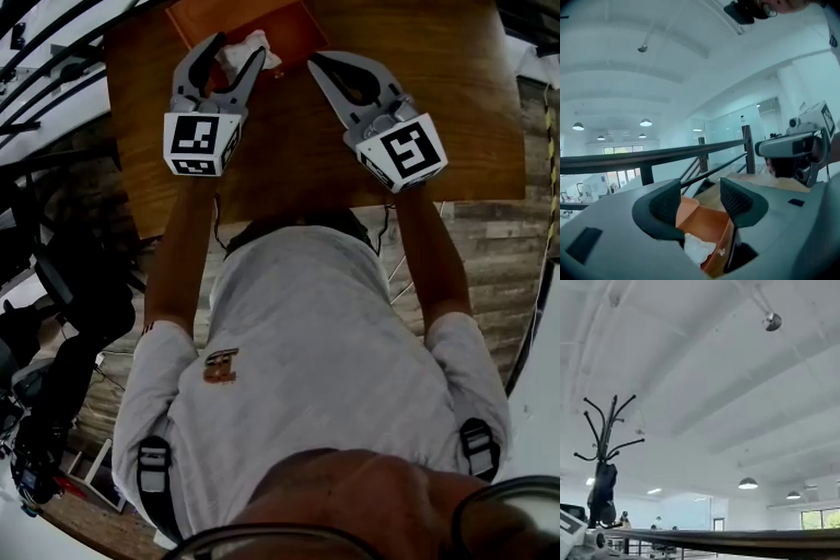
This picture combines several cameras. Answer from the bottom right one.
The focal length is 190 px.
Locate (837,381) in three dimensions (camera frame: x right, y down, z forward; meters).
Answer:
(2.949, -1.005, 3.741)

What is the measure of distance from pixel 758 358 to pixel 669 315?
1.789 m

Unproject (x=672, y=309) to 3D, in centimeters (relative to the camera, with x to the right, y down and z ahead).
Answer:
(-41.4, -174.1, 294.5)

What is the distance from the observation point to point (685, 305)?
290.4 centimetres

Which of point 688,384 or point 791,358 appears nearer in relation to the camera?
point 791,358

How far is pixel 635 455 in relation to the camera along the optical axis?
6445 millimetres

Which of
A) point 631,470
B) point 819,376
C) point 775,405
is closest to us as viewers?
point 819,376

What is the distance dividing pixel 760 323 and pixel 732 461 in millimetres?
5074

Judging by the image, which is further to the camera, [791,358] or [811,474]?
[811,474]

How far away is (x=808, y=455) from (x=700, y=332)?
537.0 centimetres

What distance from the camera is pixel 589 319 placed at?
108.05 inches

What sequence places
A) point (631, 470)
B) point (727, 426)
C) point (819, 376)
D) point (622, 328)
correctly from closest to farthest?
point (622, 328), point (819, 376), point (727, 426), point (631, 470)

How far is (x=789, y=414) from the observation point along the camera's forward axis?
481.2 centimetres

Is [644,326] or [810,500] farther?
[810,500]

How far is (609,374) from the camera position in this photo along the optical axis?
3920mm

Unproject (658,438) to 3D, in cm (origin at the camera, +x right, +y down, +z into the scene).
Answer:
(-140.4, 57.4, 631.4)

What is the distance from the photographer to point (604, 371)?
12.655ft

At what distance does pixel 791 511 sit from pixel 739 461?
3.292 metres

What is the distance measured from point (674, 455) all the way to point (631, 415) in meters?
2.395

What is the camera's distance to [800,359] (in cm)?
342.9

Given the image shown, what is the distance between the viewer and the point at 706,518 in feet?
21.644

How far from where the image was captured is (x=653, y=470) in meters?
6.489

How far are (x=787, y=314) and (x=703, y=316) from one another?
1335 mm
